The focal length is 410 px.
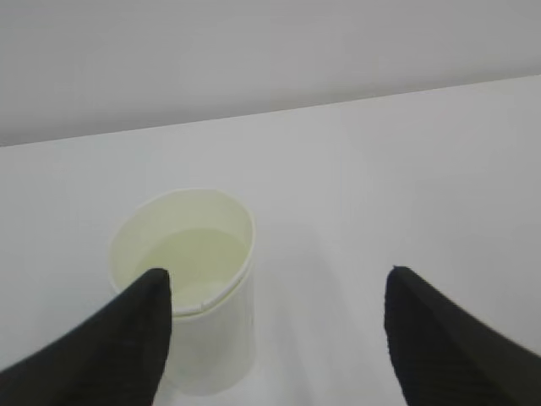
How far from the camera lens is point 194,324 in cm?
16.3

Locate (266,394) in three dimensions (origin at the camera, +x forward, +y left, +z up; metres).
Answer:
(0.218, 0.002, -0.107)

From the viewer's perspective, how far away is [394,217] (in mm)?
320

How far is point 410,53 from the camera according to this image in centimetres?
48.2

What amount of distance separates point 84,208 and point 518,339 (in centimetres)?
32.0

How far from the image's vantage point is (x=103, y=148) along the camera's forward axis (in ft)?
1.38

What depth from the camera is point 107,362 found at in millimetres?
80

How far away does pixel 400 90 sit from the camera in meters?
0.52

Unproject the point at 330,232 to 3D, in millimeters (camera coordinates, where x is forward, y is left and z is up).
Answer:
(311, -45, -32)

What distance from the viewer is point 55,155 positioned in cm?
41.4

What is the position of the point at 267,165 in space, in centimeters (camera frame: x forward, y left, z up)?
(38.4, 0.3, 2.2)

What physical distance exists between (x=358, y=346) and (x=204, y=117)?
32.9cm

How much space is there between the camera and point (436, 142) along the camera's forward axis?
1.316ft

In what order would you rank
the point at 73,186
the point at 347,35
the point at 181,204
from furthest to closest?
the point at 347,35
the point at 73,186
the point at 181,204

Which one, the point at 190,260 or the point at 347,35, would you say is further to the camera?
the point at 347,35

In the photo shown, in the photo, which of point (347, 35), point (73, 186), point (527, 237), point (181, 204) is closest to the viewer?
point (181, 204)

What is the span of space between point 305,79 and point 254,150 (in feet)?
0.41

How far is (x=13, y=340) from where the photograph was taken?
250mm

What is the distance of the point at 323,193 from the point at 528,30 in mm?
350

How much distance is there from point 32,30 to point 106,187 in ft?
0.53

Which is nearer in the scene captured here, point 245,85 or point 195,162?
point 195,162

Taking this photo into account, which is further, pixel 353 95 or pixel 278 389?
pixel 353 95

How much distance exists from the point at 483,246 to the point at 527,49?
0.34 metres
